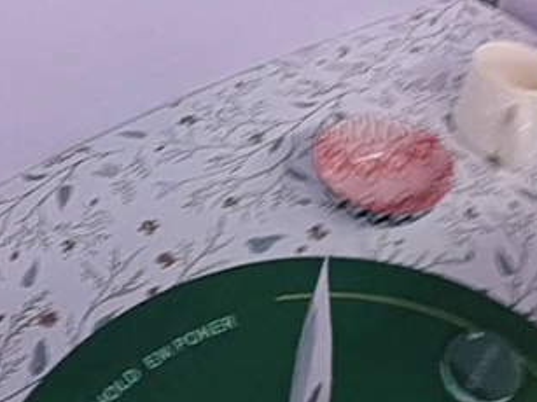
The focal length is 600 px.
Q: Is the pink-patterned bowl at (x=387, y=170) more than 150 mm wide from edge to edge?
A: no
Q: in the frame, does the pink-patterned bowl at (x=387, y=170) sit left or right of the cream mug?
A: left
Q: Taking the pink-patterned bowl at (x=387, y=170) as the starting point, is the cream mug up or down in the frame?
A: up
